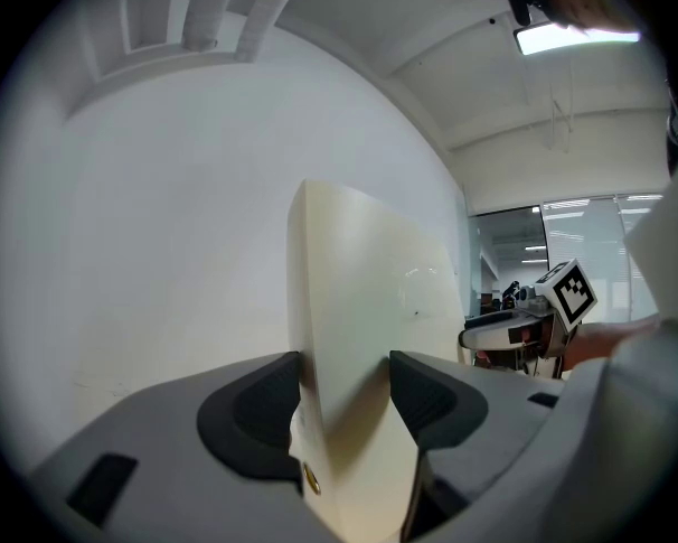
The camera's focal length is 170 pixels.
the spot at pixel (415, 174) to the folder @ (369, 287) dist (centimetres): 118.8
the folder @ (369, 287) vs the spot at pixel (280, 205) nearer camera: folder @ (369, 287)
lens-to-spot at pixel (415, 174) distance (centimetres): 96.9
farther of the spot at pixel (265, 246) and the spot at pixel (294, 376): spot at pixel (265, 246)
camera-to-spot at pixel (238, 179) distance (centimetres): 38.8
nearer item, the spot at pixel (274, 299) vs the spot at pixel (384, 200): spot at pixel (274, 299)
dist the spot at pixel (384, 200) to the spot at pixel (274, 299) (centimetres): 64.0
